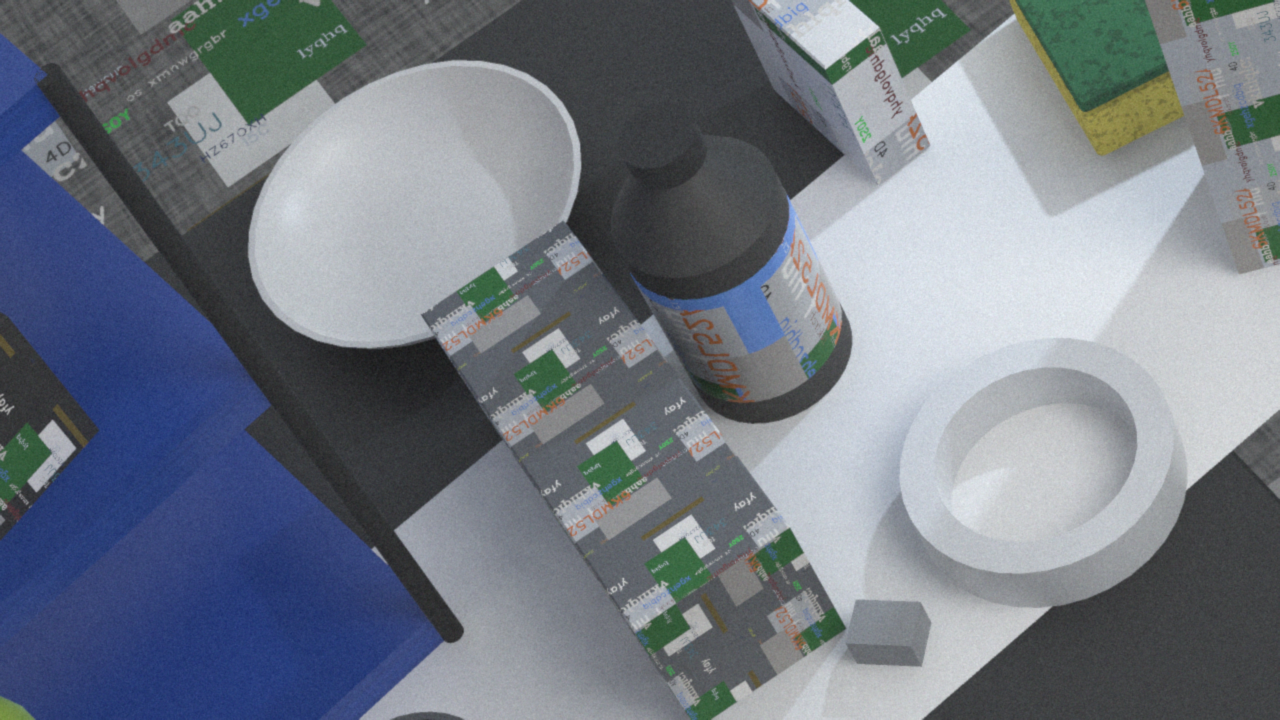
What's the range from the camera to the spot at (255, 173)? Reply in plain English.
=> I'd say 2.66 metres.
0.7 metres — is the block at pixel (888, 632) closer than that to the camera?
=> no
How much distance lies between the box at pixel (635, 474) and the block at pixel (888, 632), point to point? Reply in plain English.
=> Close to 0.11 metres.
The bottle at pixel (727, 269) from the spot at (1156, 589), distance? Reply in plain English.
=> The distance is about 0.19 metres.
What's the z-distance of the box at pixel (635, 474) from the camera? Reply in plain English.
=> Approximately 1.29 metres.
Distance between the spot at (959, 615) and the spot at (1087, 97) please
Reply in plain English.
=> It's about 0.22 metres.
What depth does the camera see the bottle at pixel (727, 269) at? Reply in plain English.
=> It's roughly 1.30 metres from the lens.
